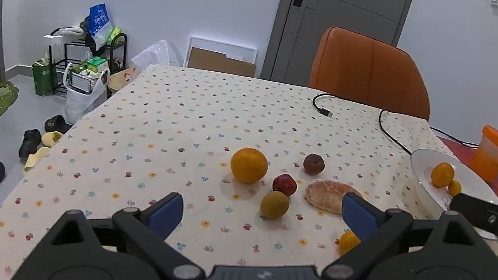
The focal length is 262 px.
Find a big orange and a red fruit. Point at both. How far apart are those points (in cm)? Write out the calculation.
Big orange: pixel (249, 165), depth ≈ 26.2 cm
Red fruit: pixel (285, 184), depth ≈ 26.1 cm
Difference in the image plane ≈ 4.1 cm
Depth difference = 26.2 - 26.1 = 0.1 cm
Total distance = sqrt(difference in the image plane^2 + depth difference^2) = sqrt(4.1^2 + 0.1^2) = 4.1 cm
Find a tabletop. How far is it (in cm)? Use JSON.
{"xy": [168, 123], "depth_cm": 33.5}
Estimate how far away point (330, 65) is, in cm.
63.2
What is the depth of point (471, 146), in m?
0.607
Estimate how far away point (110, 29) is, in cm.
146.7
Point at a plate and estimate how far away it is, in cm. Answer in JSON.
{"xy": [474, 180], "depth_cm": 34.8}
